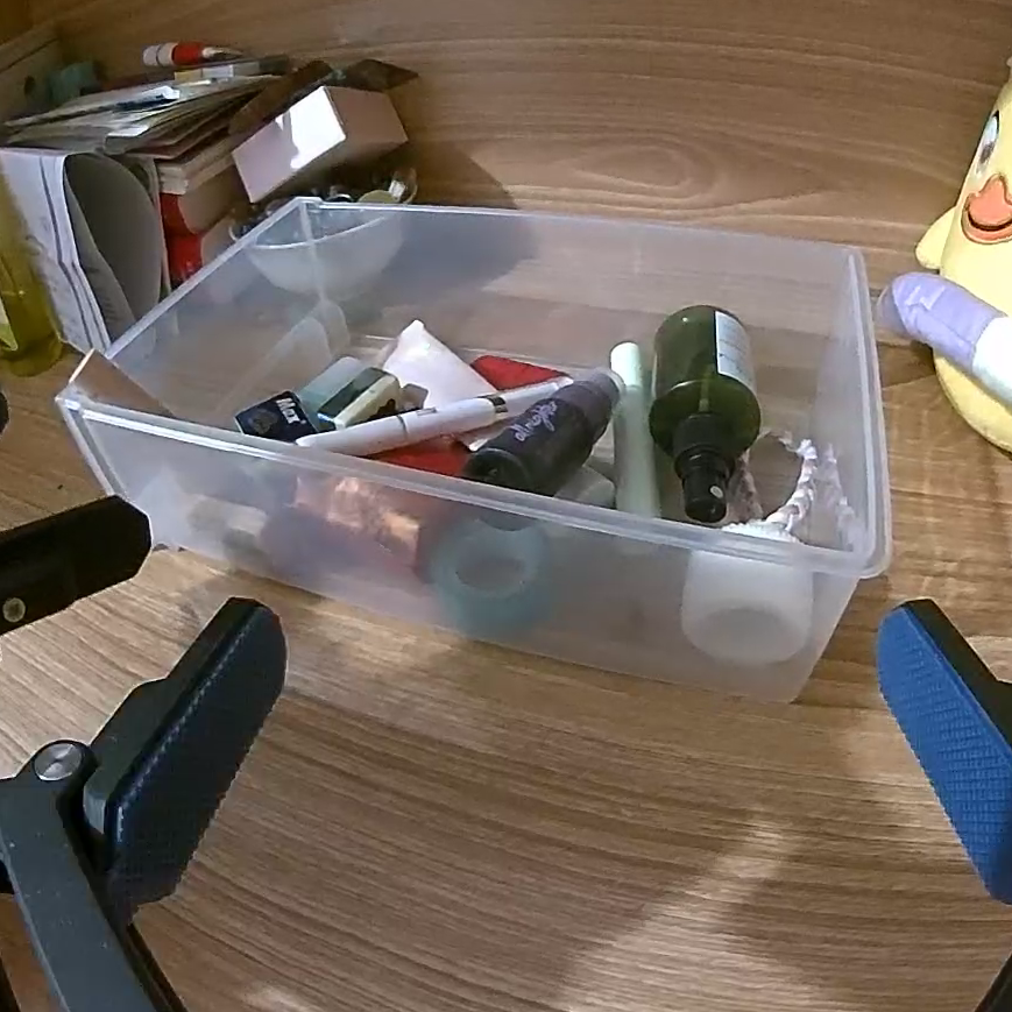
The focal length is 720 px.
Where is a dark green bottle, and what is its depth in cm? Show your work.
Pixel: (702, 416)
Edge pixels: (650, 414), (759, 414)
Apparent size = 759 - 650 = 109 px
Real size ~ 4.0 cm
Distance = focal length * real size / apparent size = 720 * 4.0 / 109 = 26.4 cm
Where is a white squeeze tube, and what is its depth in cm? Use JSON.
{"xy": [631, 358], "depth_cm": 30.4}
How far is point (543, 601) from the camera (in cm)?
19.3
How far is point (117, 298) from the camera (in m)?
0.335
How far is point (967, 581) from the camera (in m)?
0.226
